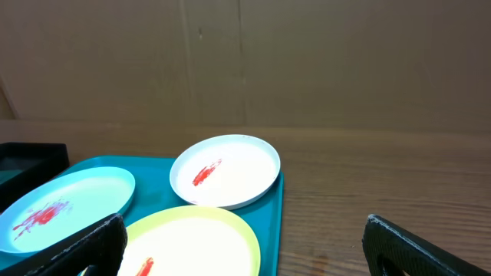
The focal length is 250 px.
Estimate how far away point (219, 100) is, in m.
0.658
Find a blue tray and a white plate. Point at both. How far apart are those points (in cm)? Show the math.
Blue tray: pixel (156, 198), depth: about 40.2 cm
White plate: pixel (225, 169), depth: about 44.3 cm
Offset across the image: about 11.8 cm
Depth offset = 44.3 - 40.2 = 4.1 cm
Distance = sqrt(offset across the image^2 + depth offset^2) = sqrt(11.8^2 + 4.1^2) = 12.5 cm
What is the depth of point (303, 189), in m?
0.399
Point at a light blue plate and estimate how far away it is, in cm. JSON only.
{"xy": [89, 194], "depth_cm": 42.0}
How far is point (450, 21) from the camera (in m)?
0.474
